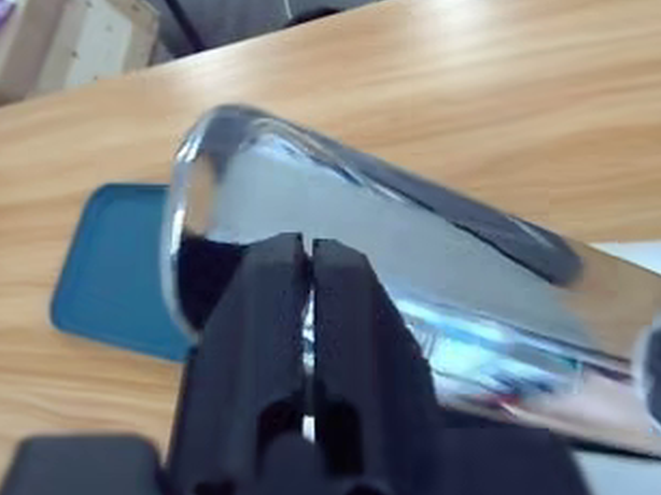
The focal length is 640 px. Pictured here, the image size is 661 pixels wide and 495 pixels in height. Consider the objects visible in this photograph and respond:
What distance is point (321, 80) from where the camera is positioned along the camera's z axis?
60.6 cm

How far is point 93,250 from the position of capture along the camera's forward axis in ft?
2.246

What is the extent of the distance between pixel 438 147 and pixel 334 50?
0.164 meters

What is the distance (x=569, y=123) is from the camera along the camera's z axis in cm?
46.6

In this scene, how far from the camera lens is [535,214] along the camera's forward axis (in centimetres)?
45.7

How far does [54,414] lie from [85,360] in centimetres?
6.3

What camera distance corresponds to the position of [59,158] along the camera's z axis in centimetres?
78.9

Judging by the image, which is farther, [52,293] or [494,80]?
[52,293]

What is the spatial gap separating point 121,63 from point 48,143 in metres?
0.757

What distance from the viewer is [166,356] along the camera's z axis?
22.38 inches

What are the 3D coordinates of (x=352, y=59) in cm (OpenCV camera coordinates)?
(1.9, -17.1, 59.5)

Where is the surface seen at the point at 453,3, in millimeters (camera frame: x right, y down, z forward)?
(103, -206, 561)

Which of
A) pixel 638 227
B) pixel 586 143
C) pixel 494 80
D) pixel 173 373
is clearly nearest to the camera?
pixel 638 227

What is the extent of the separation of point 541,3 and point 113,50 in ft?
3.981

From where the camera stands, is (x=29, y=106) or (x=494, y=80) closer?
(x=494, y=80)

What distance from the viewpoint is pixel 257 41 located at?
675 millimetres

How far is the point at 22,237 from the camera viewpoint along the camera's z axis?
2.523 ft
